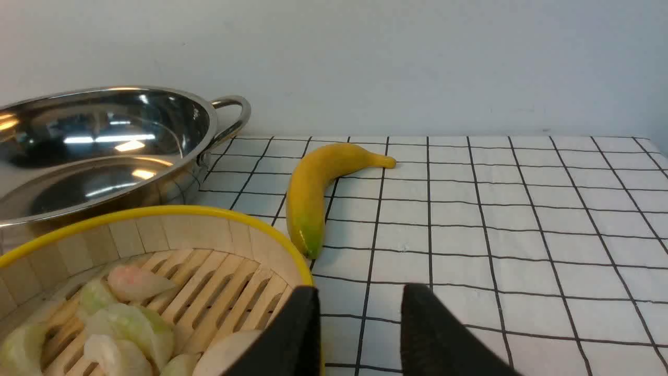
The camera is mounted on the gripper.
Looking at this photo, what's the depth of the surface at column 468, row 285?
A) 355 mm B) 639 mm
A
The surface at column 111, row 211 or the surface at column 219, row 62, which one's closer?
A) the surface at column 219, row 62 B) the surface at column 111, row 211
B
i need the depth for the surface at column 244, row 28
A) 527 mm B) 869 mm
A
